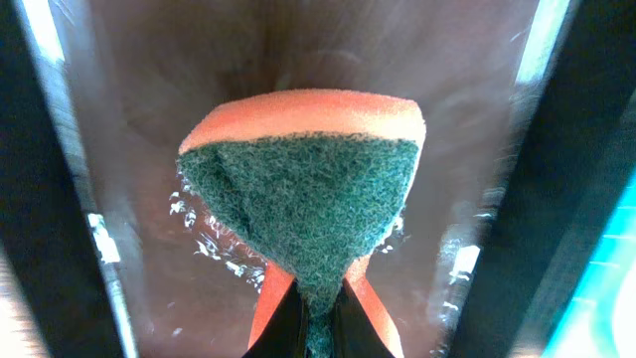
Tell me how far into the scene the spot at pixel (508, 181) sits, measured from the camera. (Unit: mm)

132 millimetres

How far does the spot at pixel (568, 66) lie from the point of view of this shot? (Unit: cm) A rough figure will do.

11 centimetres

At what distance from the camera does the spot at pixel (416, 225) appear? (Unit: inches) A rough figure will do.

6 inches

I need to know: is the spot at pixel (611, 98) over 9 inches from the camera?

no

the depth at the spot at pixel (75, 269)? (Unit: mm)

131 millimetres

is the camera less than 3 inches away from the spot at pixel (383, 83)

no

